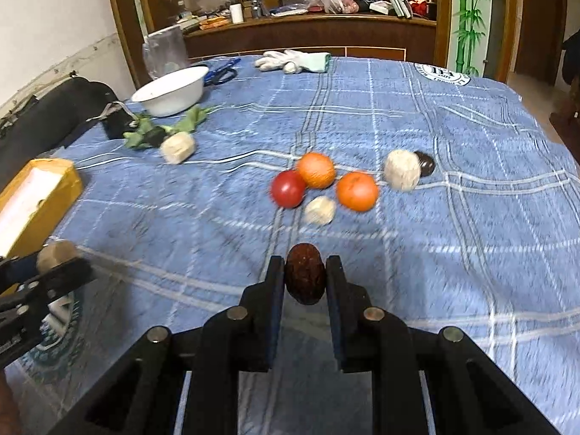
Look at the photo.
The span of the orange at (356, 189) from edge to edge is 1.3 inches.
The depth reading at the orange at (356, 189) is 7.9 inches.
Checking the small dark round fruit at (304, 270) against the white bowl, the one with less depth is the small dark round fruit.
